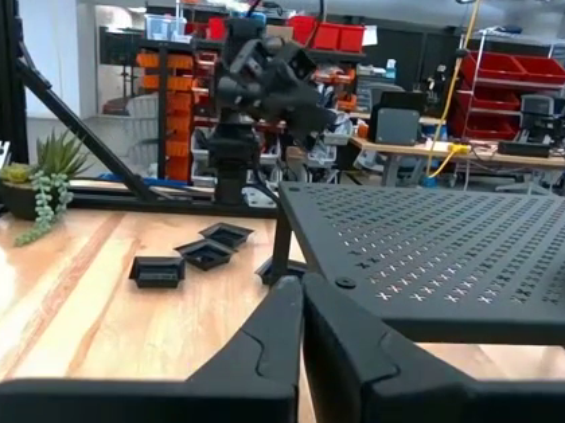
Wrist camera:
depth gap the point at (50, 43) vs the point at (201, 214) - 3.26 m
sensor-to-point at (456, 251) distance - 0.26 m
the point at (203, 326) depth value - 0.43 m
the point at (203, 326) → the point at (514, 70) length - 3.89 m
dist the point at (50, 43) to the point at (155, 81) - 2.21 m
